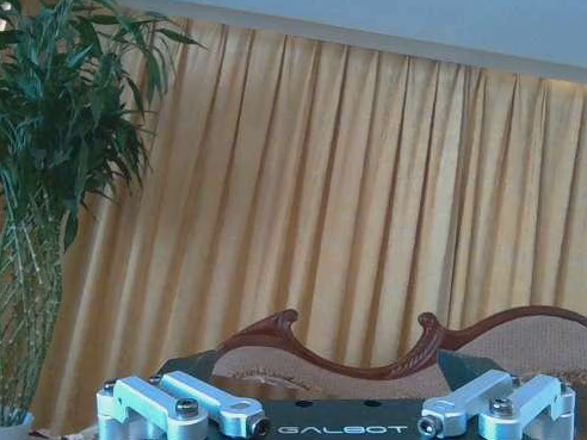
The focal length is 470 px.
What depth does the camera see the spot at (152, 142) at?
A. 2.53m
B. 4.85m

A

Would you say the spot at (347, 23) lies more than 3.3m from where the camera is?
A. No
B. Yes

A

Estimate depth: the spot at (554, 273).
A. 10.61m
B. 5.08m
C. 1.16m
D. 2.43m

D

Where along the depth axis is the spot at (382, 18), counting from the camera?
A. 1.50m
B. 2.20m
C. 1.02m

B

Compute the norm of the vector from the spot at (347, 23) to the spot at (456, 161).
A. 0.41m
B. 0.89m
C. 0.19m
D. 1.90m

B

how far is it the spot at (554, 273) to the spot at (382, 18)
A. 1.57m
B. 10.42m
C. 5.54m
D. 2.95m

A

Please compute the straight-line distance between the spot at (152, 142) and the spot at (298, 20).
A. 0.99m
B. 1.73m
C. 3.01m
D. 0.57m

A

